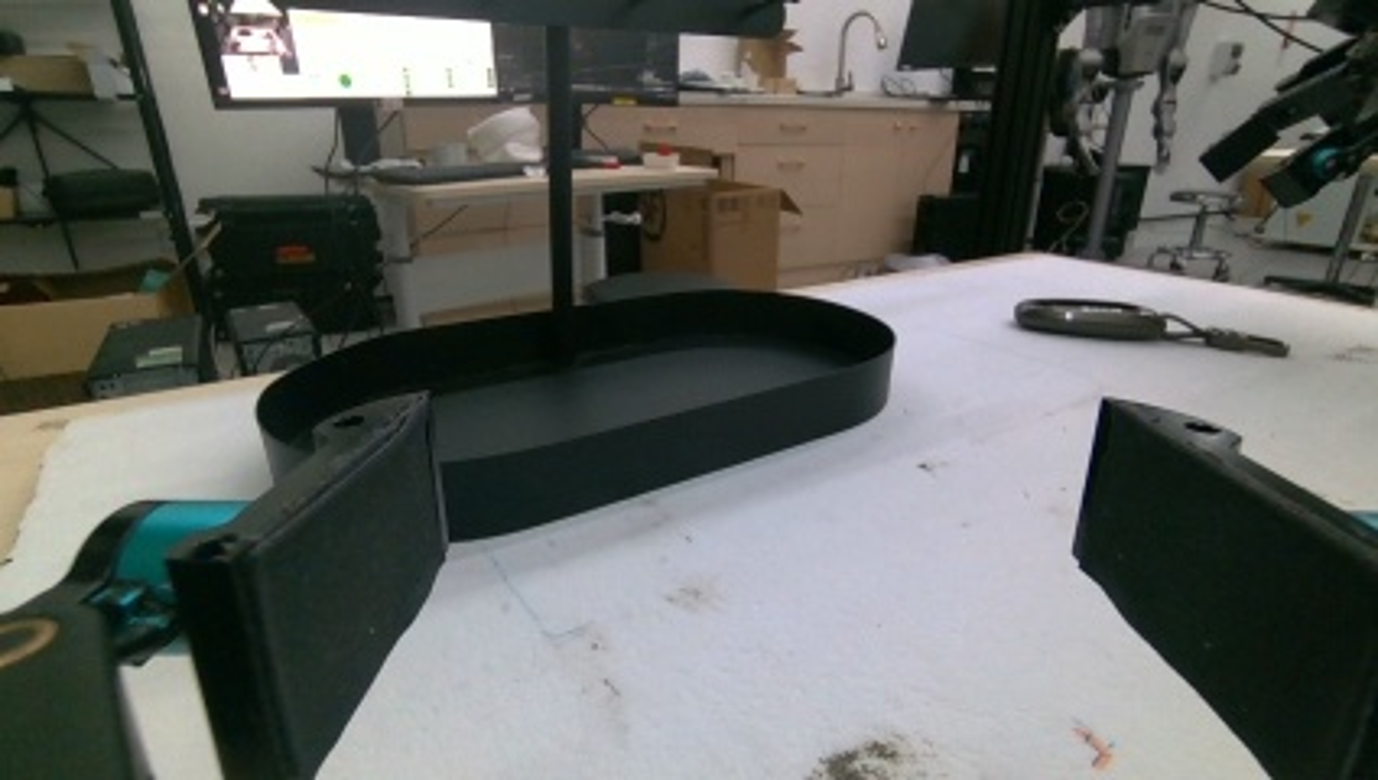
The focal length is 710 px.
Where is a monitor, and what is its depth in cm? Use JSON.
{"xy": [300, 56], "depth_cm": 140.9}
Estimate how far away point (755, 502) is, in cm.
26.3
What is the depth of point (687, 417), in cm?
26.7
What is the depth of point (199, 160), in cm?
246.9
